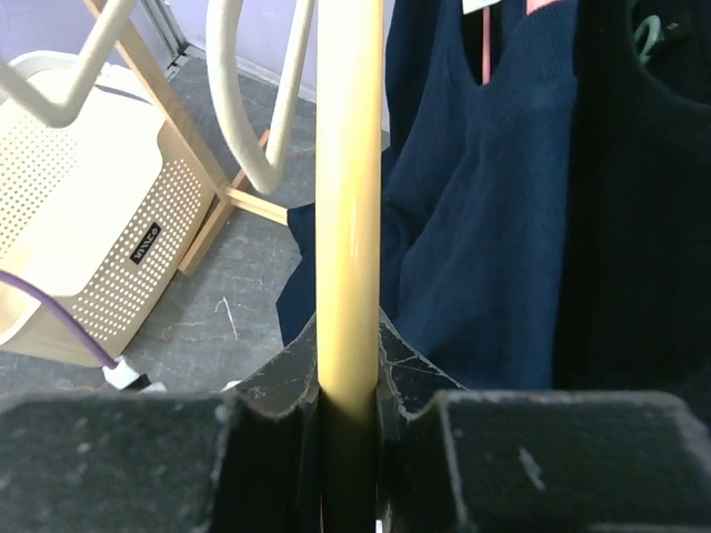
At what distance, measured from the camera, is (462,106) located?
241 mm

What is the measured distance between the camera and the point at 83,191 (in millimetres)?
705

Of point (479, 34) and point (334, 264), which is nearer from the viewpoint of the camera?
point (334, 264)

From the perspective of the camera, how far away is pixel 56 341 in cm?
48.4

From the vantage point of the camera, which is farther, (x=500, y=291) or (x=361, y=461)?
(x=500, y=291)

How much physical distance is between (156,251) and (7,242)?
0.256 metres

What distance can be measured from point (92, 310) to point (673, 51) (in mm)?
578

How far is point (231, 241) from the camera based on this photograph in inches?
26.28

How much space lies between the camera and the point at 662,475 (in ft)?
0.101

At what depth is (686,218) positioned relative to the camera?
0.139m

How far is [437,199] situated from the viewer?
378 mm

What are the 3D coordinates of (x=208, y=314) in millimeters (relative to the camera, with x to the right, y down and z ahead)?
(-212, 68, 624)

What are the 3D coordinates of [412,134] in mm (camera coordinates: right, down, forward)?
(50, -117, 380)

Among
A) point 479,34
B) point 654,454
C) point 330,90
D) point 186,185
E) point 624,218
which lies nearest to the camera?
point 654,454

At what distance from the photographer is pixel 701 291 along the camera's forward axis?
0.133 metres

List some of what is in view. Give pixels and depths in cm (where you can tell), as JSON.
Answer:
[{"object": "yellow hanger", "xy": [350, 167]}, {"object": "navy shirt", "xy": [489, 222], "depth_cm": 16.4}]

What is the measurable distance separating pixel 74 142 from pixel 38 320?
37.1 cm

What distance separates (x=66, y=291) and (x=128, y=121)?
12.88 inches
